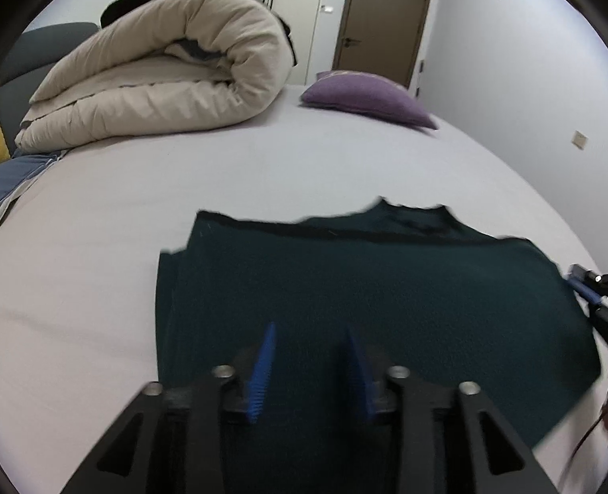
Q1. Taking 50 cm as the threshold, is the point at (358, 183) beyond it from the camera?
A. No B. Yes
A1. A

Q2. What's the distance from my viewpoint to the point at (421, 90)?
A. 109.0 cm B. 204.0 cm C. 58.2 cm D. 31.1 cm
A2. B

Q3. Quick one: depth of the point at (441, 364)?
A. 20.7 cm B. 4.3 cm C. 7.3 cm D. 12.3 cm
A3. D

